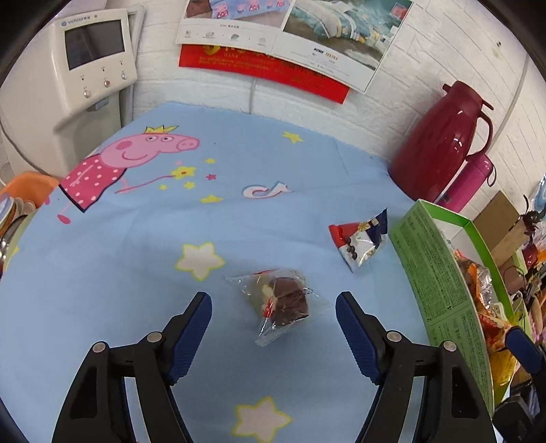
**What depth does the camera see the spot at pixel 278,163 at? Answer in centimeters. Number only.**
29

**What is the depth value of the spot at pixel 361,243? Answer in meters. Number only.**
0.19

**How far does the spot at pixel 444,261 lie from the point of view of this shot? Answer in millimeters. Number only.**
169

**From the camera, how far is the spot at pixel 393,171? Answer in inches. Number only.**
16

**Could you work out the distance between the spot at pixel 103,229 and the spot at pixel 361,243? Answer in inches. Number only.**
10

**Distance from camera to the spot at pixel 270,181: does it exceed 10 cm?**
Yes

